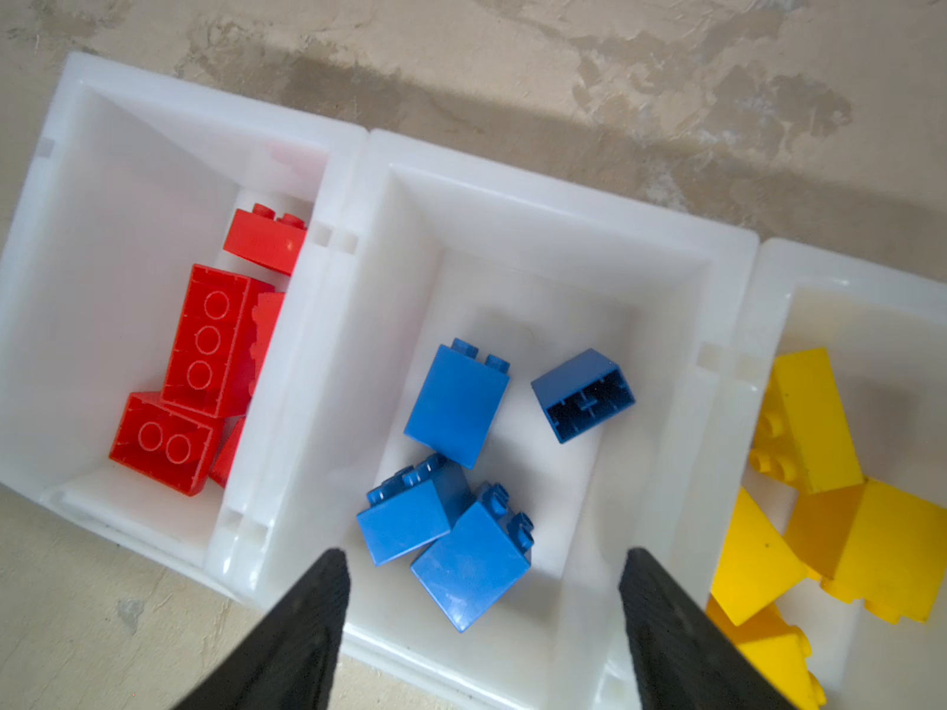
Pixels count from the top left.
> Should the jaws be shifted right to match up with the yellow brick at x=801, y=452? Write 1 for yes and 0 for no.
1
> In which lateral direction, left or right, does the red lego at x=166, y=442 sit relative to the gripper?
left
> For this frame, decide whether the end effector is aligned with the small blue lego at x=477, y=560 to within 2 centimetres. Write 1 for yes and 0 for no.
0
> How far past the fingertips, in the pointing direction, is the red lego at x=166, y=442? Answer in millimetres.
92 millimetres
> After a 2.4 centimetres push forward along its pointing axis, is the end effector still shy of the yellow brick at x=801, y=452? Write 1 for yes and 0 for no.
1
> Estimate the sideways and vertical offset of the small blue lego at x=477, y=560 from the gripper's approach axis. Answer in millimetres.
1 millimetre left; 54 millimetres down
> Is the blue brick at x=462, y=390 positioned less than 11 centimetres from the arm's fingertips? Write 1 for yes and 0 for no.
1
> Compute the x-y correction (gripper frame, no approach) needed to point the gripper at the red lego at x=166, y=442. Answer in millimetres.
151 millimetres left, 36 millimetres down
